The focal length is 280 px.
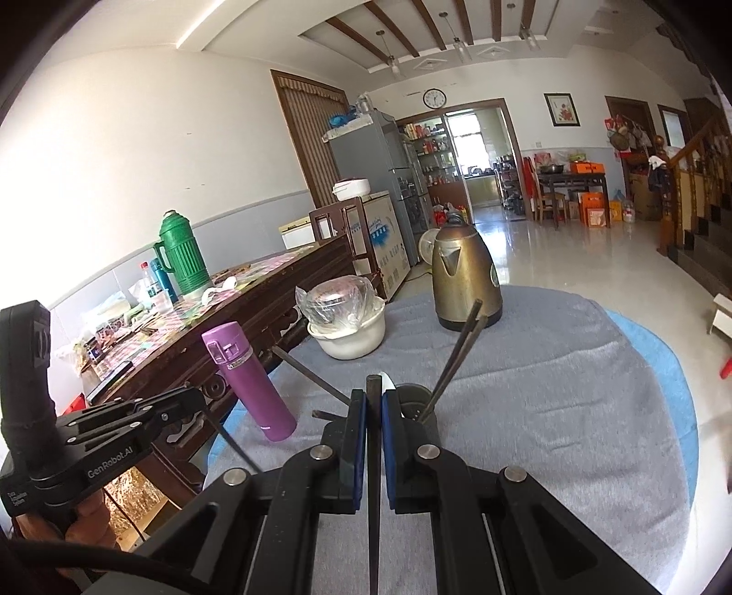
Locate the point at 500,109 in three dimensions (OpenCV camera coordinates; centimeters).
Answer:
(196.9, -324.0, 299.7)

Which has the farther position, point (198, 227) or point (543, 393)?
point (198, 227)

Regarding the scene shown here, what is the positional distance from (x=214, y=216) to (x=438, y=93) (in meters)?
3.892

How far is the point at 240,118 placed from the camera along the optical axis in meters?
1.619

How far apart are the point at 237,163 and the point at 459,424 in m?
2.156

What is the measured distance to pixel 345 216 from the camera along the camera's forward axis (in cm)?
165.4

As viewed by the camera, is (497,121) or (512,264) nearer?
(512,264)

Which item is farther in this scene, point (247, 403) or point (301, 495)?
point (247, 403)

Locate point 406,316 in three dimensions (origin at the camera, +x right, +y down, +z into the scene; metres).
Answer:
(0.093, -0.015, 0.719)

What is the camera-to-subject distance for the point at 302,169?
2.329 metres

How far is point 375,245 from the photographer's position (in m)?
2.166

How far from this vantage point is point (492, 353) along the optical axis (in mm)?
486

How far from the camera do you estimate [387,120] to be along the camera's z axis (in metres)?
2.610

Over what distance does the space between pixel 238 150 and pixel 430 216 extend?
2.773 m

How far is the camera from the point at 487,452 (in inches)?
12.39

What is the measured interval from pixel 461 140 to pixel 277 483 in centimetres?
494.6

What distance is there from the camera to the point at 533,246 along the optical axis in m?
2.626
